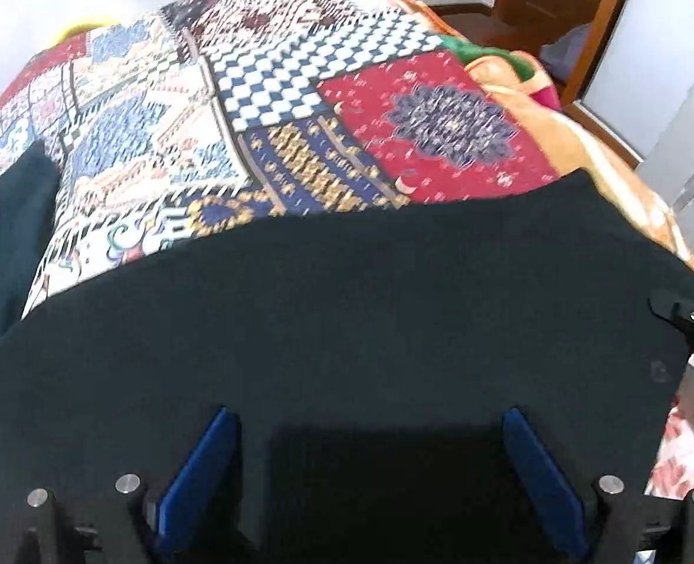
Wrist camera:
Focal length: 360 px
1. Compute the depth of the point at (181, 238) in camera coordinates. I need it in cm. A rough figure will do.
Estimated at 19 cm.
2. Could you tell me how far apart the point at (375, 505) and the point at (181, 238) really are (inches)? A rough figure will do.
roughly 6 in
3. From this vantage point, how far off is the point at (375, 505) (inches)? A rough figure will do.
Approximately 4 in.
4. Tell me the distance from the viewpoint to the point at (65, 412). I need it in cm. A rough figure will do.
The camera is 10 cm from the point at (65, 412).
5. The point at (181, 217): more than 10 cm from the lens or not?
yes
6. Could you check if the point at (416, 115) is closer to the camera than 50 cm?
yes
